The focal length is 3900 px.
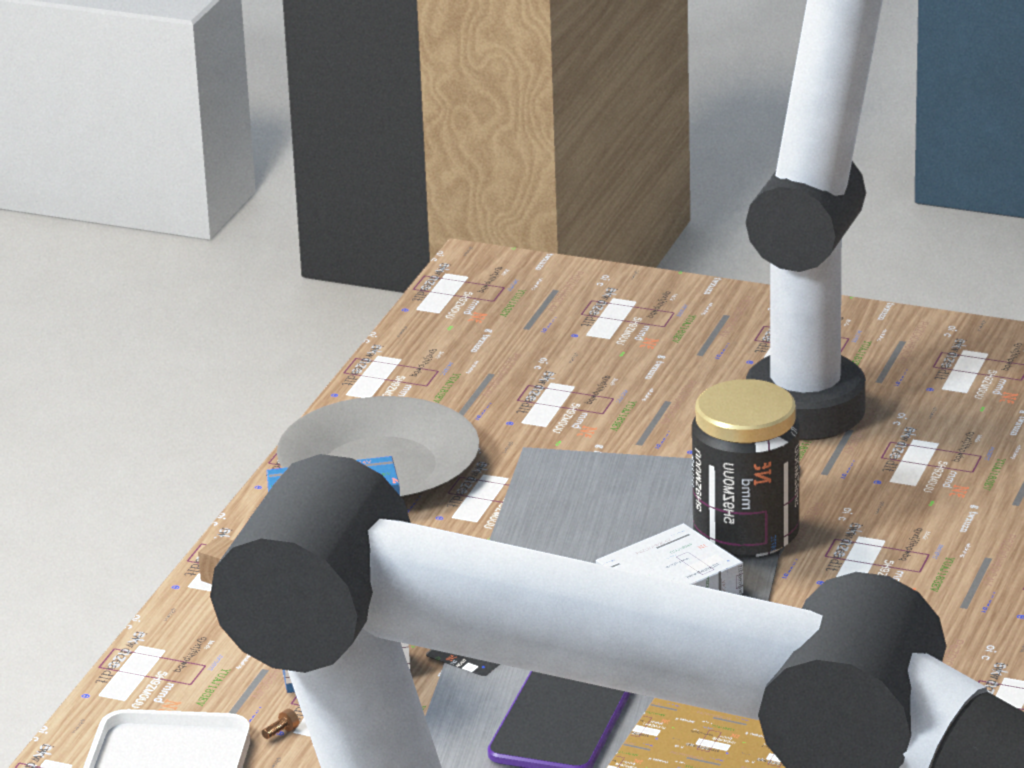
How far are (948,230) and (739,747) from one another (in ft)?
7.187

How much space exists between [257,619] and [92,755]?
566 millimetres

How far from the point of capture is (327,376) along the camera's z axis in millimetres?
4543

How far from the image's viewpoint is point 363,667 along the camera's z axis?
2221 millimetres

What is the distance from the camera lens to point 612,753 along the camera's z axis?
2.726 meters

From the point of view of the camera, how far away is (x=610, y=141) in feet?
14.772

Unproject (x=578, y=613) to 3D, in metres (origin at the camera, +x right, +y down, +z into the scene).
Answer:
(0.038, 0.130, 2.201)

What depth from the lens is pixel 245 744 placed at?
2.741 meters

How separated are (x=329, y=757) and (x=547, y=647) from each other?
0.491 feet

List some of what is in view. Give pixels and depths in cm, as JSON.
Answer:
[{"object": "plate", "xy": [384, 430], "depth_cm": 312.2}, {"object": "bolt", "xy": [283, 722], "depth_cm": 276.0}]

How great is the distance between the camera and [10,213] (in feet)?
16.205

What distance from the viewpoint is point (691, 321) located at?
10.752ft

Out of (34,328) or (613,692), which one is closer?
(613,692)

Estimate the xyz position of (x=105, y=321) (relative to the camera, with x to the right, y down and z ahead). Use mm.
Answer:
(-488, -75, 4679)

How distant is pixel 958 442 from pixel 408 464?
436mm

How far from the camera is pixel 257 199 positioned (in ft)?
16.240

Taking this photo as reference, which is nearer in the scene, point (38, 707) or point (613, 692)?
point (613, 692)

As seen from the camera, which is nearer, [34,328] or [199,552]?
[199,552]
